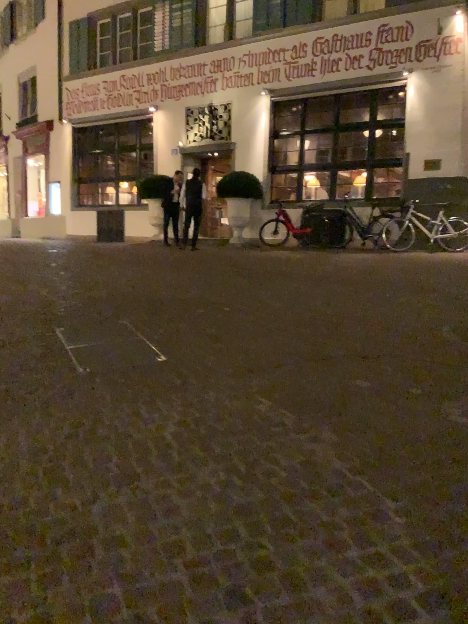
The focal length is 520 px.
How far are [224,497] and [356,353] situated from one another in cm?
220

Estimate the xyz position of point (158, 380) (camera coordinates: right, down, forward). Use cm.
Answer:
(-51, 52, 357)

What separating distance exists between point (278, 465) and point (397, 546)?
694 mm

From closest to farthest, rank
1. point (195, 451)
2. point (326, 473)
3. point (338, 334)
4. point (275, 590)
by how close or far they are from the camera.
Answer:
point (275, 590) < point (326, 473) < point (195, 451) < point (338, 334)

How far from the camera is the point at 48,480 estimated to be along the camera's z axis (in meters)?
2.35

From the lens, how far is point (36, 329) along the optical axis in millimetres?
4723

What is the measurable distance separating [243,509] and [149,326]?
2923mm

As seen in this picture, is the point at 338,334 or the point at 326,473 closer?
the point at 326,473

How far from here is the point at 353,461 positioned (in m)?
2.54

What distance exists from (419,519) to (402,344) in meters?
2.39

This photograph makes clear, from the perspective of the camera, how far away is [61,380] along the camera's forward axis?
3549 mm

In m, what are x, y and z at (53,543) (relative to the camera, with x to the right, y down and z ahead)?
(-0.67, 0.89, 1.94)

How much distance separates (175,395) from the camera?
3.32 m

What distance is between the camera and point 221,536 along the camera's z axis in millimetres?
1995

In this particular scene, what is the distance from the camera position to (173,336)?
15.0 ft

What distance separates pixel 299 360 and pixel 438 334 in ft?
4.62

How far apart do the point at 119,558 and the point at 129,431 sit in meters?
0.99

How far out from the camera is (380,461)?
99.9 inches

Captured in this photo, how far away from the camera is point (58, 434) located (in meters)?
2.79

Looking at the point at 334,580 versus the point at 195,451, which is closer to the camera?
the point at 334,580

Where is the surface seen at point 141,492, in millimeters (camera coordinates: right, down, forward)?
(-400, 817, 2266)

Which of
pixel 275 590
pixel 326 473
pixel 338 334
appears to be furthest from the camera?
pixel 338 334
